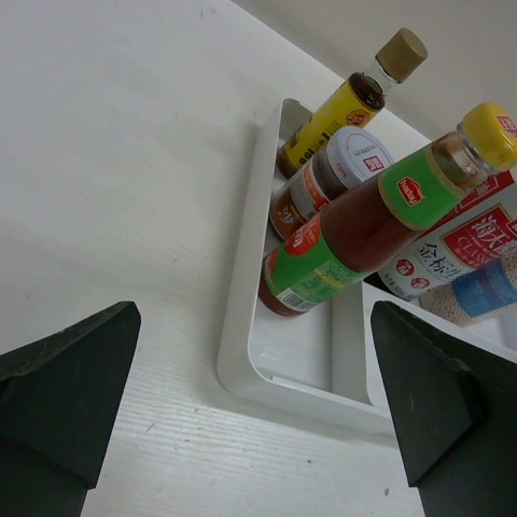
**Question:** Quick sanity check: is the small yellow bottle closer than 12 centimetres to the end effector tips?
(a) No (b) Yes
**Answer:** (a)

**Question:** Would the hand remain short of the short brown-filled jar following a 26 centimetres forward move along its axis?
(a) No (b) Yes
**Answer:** (a)

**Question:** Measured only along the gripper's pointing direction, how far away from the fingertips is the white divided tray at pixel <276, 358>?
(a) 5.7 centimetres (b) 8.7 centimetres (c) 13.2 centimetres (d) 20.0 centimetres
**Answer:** (a)

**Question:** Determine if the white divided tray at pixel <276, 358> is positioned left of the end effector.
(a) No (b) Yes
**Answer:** (a)

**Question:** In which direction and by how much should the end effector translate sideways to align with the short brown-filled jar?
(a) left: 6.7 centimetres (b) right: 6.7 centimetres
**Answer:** (b)

